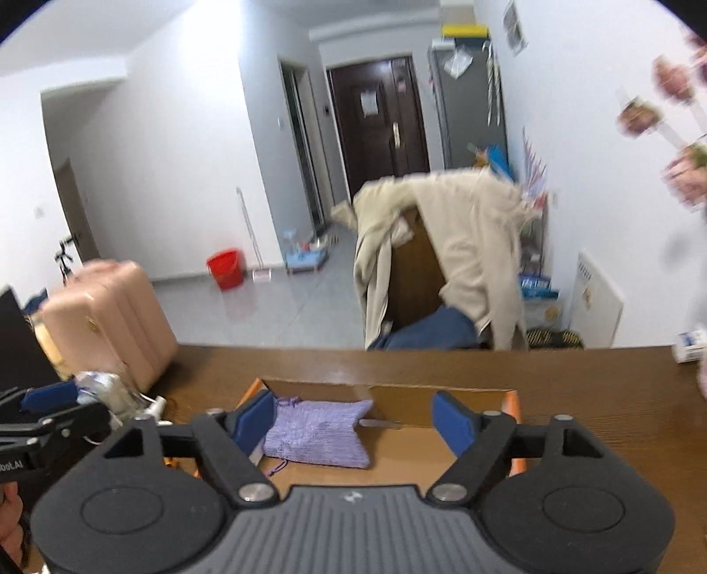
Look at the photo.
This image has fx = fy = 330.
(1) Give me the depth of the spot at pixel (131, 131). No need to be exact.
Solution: 2.3m.
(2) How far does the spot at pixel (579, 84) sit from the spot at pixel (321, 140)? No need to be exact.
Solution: 3.3m.
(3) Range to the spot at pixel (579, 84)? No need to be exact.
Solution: 0.7m.
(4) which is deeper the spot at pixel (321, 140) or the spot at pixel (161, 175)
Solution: The spot at pixel (321, 140).
